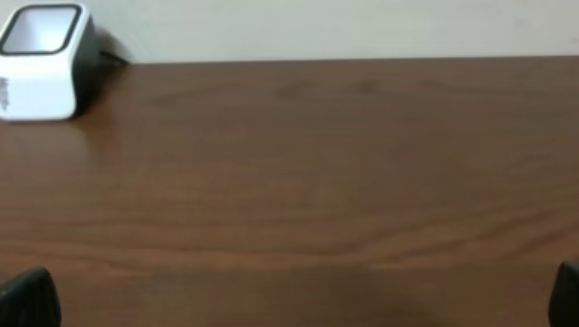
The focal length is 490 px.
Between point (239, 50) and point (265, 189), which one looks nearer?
point (265, 189)

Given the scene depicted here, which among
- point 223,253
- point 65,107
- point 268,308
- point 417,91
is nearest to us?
point 268,308

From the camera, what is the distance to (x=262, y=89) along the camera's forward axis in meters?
0.53

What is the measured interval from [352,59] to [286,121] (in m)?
0.16

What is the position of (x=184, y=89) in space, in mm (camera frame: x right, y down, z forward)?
(-116, -82, 537)

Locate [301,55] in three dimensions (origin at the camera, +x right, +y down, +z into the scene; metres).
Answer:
(0.015, -0.132, 0.585)

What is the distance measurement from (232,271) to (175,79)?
12.05 inches

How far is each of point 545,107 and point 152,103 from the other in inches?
15.83

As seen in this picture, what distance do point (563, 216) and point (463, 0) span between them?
296mm

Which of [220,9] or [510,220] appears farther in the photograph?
[220,9]

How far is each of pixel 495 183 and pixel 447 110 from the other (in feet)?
0.39

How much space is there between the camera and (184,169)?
0.41 metres

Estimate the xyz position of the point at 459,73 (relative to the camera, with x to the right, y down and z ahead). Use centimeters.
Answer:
(19.5, -10.4, 54.9)

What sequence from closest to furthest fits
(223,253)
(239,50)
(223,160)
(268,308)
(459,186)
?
(268,308)
(223,253)
(459,186)
(223,160)
(239,50)

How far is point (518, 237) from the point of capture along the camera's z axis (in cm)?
33.6

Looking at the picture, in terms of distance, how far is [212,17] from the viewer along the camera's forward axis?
0.56 metres

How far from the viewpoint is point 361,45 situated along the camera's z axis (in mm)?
577

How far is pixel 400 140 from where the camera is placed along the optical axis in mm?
440

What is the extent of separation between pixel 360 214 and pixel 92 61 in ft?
1.14

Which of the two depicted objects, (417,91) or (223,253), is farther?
(417,91)

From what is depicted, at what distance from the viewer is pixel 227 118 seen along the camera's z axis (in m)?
0.48

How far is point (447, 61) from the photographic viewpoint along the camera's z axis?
57.8cm

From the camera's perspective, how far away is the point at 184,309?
298mm
